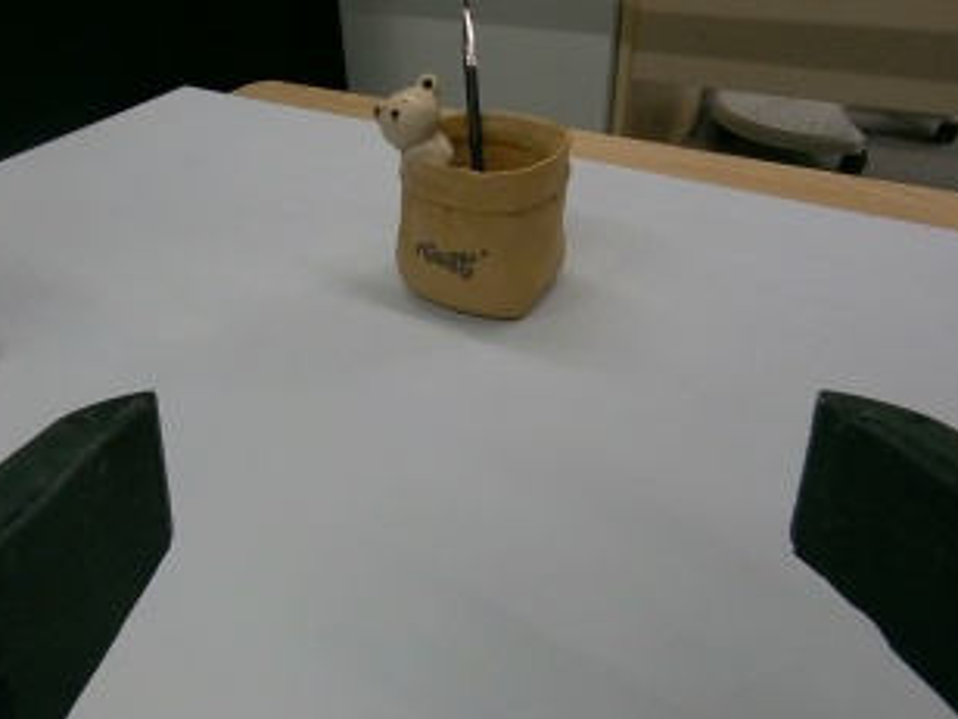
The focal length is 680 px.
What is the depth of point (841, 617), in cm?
20.0
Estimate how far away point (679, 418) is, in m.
0.268
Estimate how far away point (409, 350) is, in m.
0.318
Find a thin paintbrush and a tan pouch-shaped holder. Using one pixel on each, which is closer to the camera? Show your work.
Thin paintbrush: at (471, 63), depth ~ 33.0 cm
Tan pouch-shaped holder: at (480, 238), depth ~ 30.0 cm
Depths: 30.0 < 33.0
Answer: tan pouch-shaped holder
